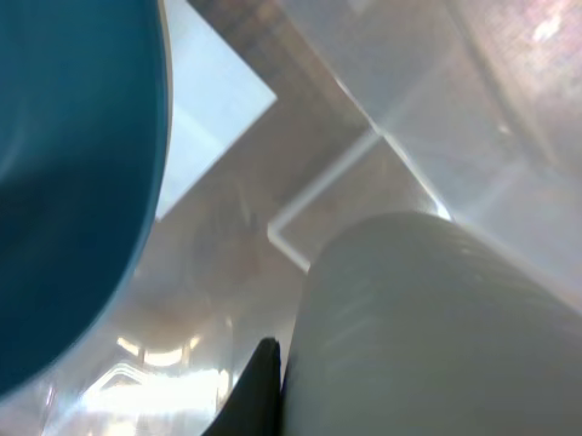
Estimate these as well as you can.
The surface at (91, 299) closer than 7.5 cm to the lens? nope
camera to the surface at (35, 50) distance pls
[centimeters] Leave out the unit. 11.6
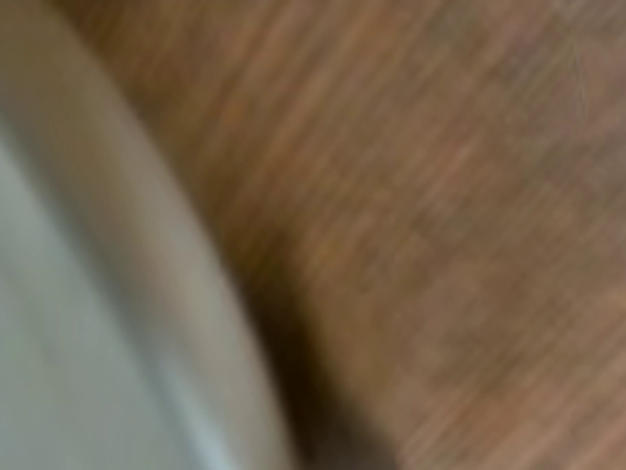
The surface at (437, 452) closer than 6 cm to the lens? nope
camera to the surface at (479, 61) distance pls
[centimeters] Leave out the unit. 8.9
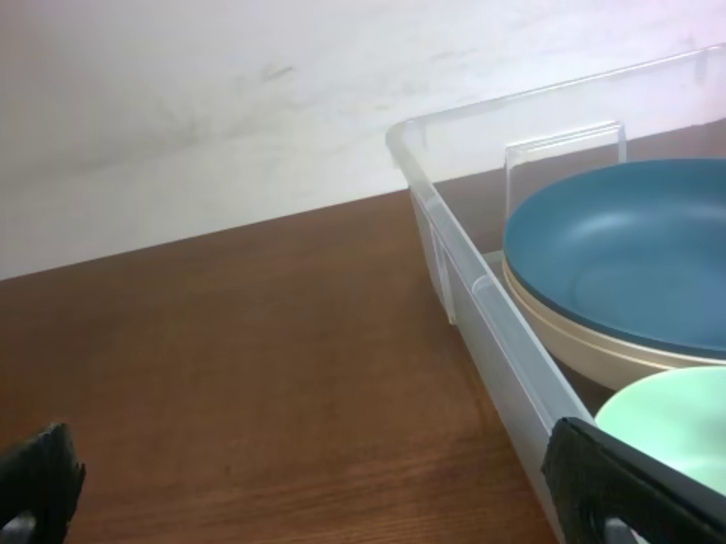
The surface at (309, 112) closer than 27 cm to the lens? nope
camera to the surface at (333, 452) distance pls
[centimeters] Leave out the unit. 30.3
